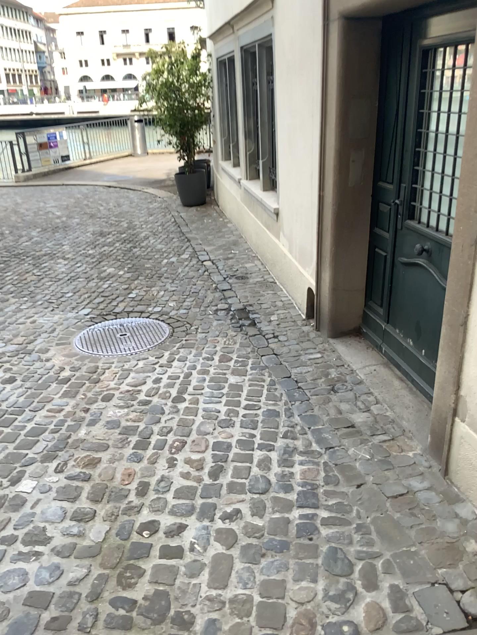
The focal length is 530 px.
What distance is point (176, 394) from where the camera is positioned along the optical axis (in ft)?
10.1

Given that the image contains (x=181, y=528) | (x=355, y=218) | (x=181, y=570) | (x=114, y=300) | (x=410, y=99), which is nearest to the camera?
(x=181, y=570)

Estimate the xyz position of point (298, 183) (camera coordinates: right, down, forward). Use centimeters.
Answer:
(49, -102, 422)

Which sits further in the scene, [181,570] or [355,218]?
[355,218]

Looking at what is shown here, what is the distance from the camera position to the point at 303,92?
12.6 feet

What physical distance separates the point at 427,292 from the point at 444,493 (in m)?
1.03

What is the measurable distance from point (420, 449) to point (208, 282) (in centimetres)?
286

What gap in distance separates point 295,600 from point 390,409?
1339 mm

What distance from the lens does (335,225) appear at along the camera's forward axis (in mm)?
3451

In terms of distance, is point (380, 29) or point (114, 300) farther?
point (114, 300)

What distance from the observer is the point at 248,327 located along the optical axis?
399cm

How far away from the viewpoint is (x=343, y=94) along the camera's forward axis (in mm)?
3113

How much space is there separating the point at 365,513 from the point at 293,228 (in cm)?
270

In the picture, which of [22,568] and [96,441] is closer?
[22,568]

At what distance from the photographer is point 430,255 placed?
8.88 feet

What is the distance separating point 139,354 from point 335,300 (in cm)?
140

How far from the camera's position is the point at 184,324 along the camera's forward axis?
4.07 meters

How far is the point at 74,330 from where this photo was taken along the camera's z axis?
13.3 ft

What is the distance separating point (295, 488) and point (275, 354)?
1.34 m

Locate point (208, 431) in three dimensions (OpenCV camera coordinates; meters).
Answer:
(-0.15, 0.63, 2.71)

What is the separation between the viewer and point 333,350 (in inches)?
140

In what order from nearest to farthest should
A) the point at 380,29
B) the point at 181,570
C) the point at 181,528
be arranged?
the point at 181,570 < the point at 181,528 < the point at 380,29

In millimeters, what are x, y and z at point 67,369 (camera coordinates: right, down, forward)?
(-1112, 386, 3430)
